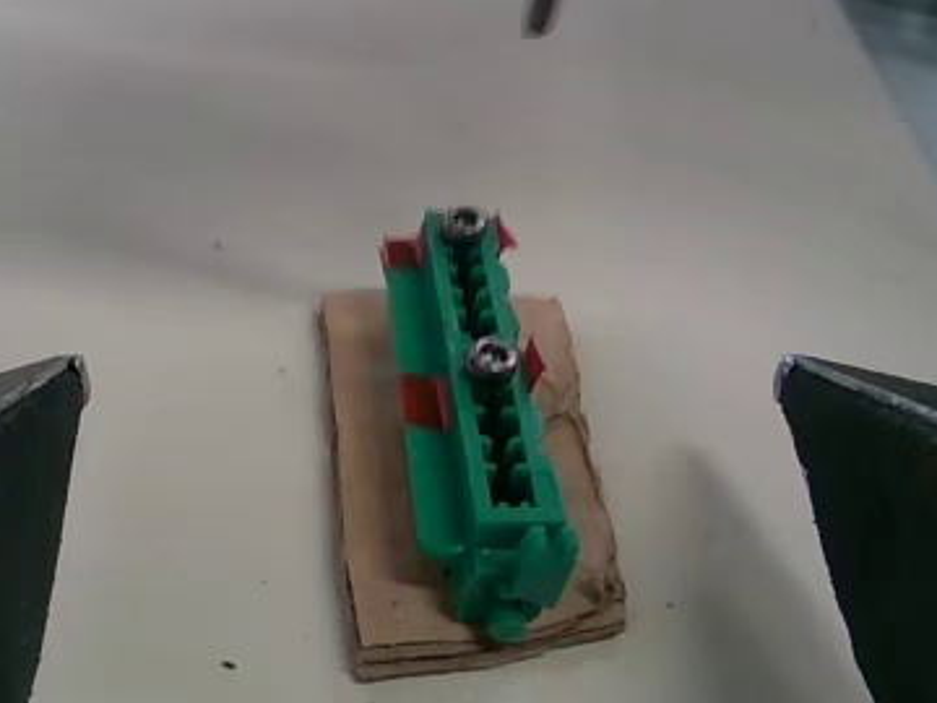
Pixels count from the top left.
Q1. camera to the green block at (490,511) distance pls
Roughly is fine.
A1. 4 inches

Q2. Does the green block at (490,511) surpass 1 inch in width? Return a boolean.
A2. False

